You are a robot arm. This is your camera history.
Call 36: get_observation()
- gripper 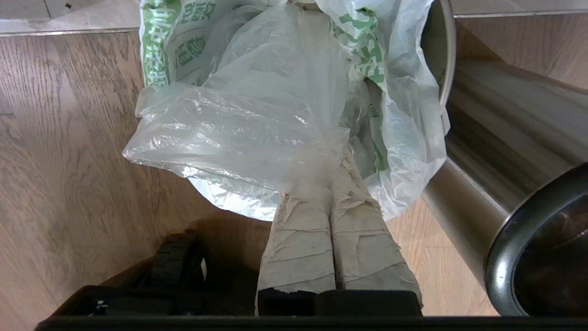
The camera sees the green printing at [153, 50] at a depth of nineteen centimetres.
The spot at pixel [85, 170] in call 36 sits fifty-nine centimetres from the camera.
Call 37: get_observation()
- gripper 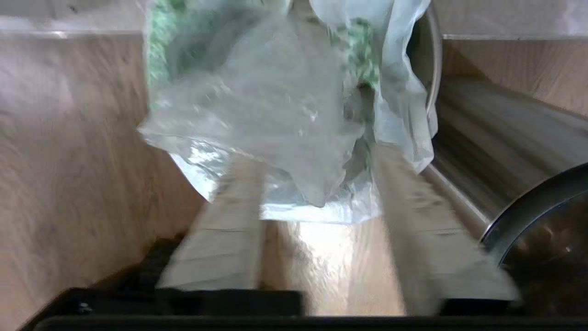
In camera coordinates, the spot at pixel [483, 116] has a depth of thirty-three centimetres.
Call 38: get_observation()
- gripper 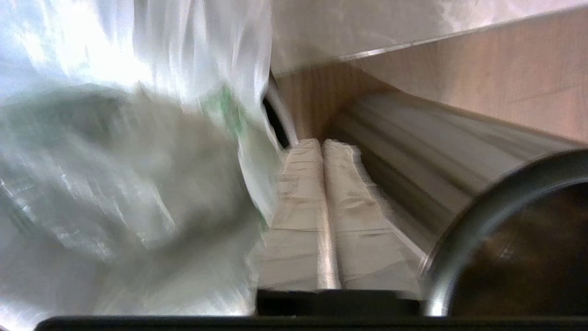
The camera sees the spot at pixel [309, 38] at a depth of forty-three centimetres.
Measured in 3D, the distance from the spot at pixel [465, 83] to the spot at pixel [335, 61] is twenty-three centimetres.
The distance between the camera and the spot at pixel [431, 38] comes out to forty-six centimetres.
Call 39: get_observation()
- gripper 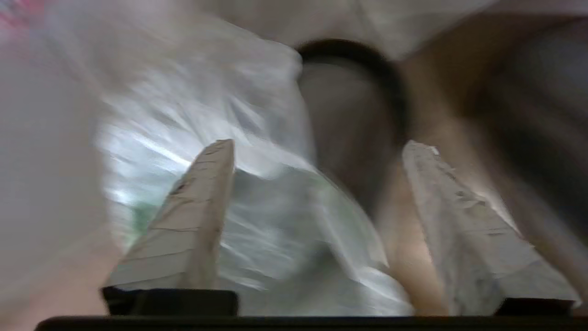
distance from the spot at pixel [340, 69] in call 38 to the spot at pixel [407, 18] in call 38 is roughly thirteen centimetres
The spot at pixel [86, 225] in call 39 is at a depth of fifty-one centimetres.
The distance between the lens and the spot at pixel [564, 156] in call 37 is twenty-three centimetres.
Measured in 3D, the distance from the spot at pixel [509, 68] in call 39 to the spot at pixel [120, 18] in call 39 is sixty-one centimetres.
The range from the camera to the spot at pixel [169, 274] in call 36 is fifty-two centimetres.
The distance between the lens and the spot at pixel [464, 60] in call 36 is forty-five centimetres.
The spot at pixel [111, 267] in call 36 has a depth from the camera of seventy centimetres.
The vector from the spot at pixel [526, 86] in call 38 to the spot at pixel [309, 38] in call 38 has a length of forty centimetres.
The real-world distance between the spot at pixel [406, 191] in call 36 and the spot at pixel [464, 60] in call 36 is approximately thirty-four centimetres.
